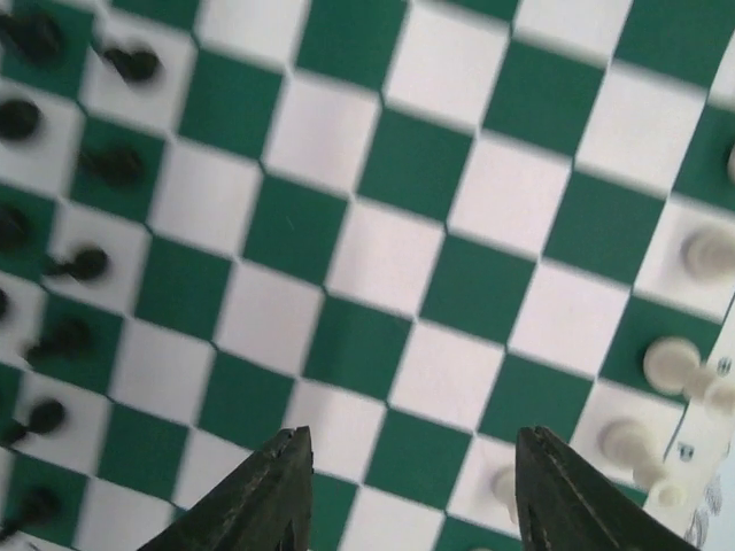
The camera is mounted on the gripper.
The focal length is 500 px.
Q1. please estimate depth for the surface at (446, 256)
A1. 0.19 m

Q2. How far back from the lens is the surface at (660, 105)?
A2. 0.17 m

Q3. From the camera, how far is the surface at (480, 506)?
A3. 0.20 m

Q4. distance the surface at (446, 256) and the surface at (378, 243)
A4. 0.03 m

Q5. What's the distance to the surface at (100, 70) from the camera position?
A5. 0.20 m

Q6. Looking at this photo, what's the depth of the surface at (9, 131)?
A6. 0.20 m

